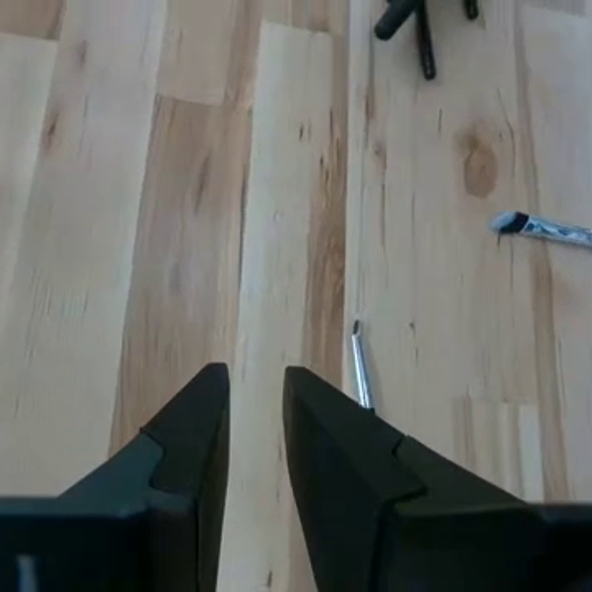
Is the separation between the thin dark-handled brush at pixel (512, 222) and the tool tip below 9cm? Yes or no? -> No
